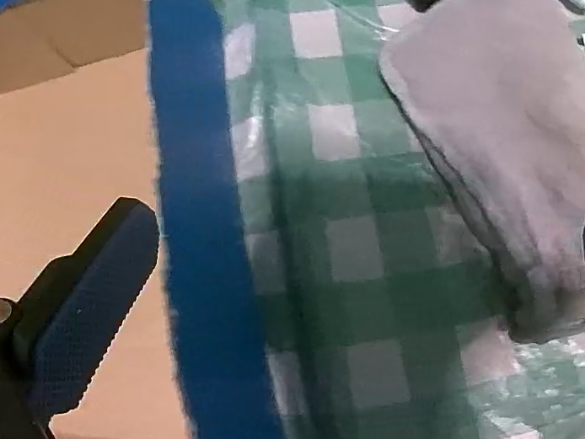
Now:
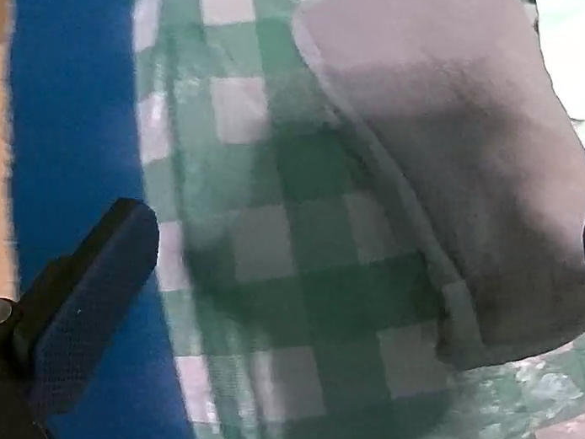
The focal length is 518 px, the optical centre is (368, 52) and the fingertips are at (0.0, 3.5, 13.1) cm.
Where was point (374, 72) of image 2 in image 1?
[455, 101]
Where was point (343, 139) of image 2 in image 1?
[425, 159]
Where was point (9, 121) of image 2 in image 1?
[155, 129]
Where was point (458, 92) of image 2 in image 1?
[530, 117]
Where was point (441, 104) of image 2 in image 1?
[514, 127]
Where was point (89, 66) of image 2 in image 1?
[193, 90]
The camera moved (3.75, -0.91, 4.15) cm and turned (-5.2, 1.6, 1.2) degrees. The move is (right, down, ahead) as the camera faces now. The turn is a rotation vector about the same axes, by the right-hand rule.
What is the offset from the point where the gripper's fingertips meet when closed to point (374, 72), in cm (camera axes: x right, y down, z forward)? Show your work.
Same point in image 1: (455, 101)
Lens distortion: small
Corrected for the turn = (455, 101) rotated by (5.2, -1.6, -1.2) degrees = (440, 52)
Shift in x = 440 - 374 = 66 px
Pixels from centre = 440 - 368 = 72 px
Depth = (focal length * move right - pixels from centre * move ahead) / shift = (518 * 3.75 - 72 * 4.15) / 66 = (1942.5 - 298.8) / 66 = 1643.7 / 66 = 24.9 cm
Right of the camera = (x - centre x) * depth / focal length = (374 - 368) * 24.9 / 518 = 0.3 cm
Down from the camera = (y - centre y) * depth / focal length = (72 - 52) * 24.9 / 518 = 1.0 cm
From the fingertips = (right, down, depth) - fingertips = (0.3, 1.0, 24.9) - (0.0, 3.5, 13.1) = (0.3, -2.5, 11.8) cm
Between the fingers? no
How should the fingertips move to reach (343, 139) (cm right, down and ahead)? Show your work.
Same point in image 1: (425, 159)
Lens distortion: small
Corrected for the turn = (425, 159) rotated by (5.2, -1.6, -1.2) degrees = (411, 109)
Shift in x = 411 - 343 = 68 px
Pixels from centre = 411 - 368 = 43 px
Depth = (focal length * move right - pixels from centre * move ahead) / shift = (518 * 3.75 - 43 * 4.15) / 68 = (1942.5 - 178.45) / 68 = 1764.05 / 68 = 25.9 cm
Right of the camera = (x - centre x) * depth / focal length = (343 - 368) * 25.9 / 518 = -1.2 cm
Down from the camera = (y - centre y) * depth / focal length = (139 - 52) * 25.9 / 518 = 4.3 cm
From the fingertips = (right, down, depth) - fingertips = (-1.2, 4.3, 25.9) - (0.0, 3.5, 13.1) = (-1.2, 0.8, 12.8) cm
Between the fingers? no
